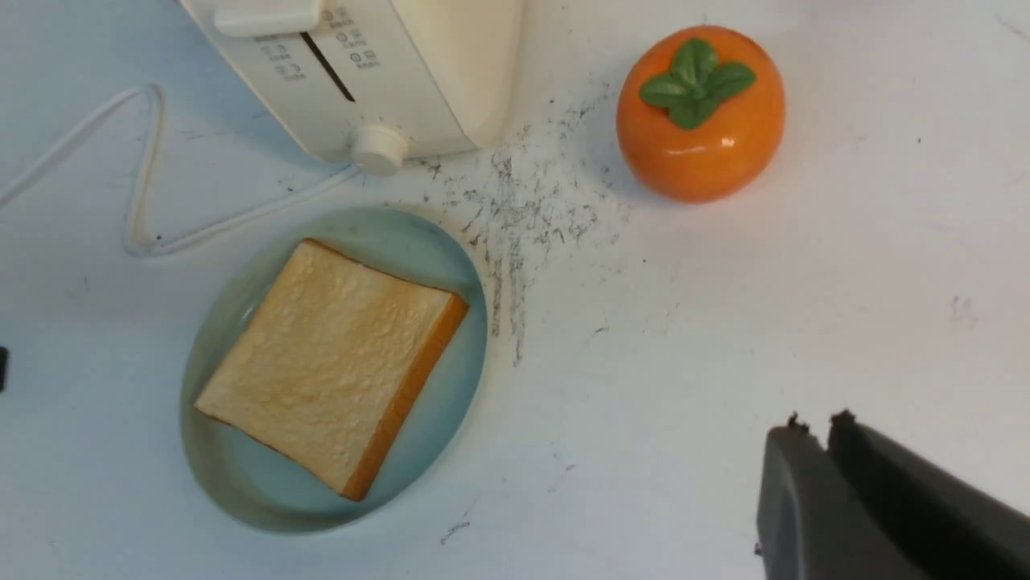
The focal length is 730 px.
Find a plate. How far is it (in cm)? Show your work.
Position in the image: (259, 486)
Opposite edges: (207, 492), (461, 247)
Size in pixels = sqrt((461 - 207)^2 + (492 - 247)^2) = 353 px
Physical size ≈ 19.3 cm
Depth = focal length * physical size / size in pixels = 730 * 19.3 / 353 = 39.9 cm
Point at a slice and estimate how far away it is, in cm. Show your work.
Position in the image: (319, 377)
Opposite edges: (279, 451), (384, 274)
Size in pixels = sqrt((384 - 279)^2 + (451 - 274)^2) = 206 px
Physical size ≈ 11.1 cm
Depth = focal length * physical size / size in pixels = 730 * 11.1 / 206 = 39.3 cm
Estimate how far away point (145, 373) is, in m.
0.473
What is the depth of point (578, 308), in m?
0.391
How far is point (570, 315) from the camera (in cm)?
39.0
